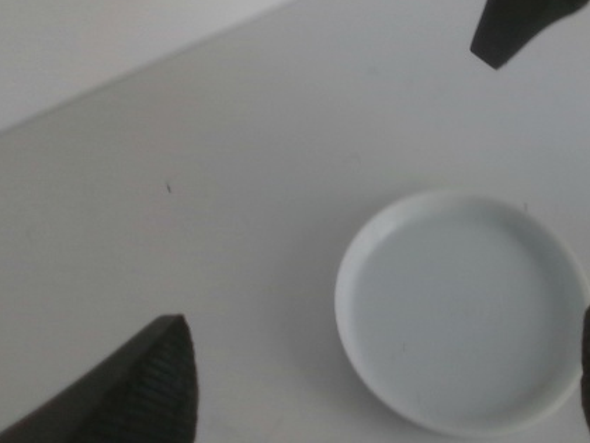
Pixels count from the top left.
> Camera-to-bowl at pixel 388,373 range?
approx. 45.9 cm
> Give the up/down error between the gripper's forward axis and the bowl at pixel 388,373, measured in the wrist camera view.
down by 21.5 cm
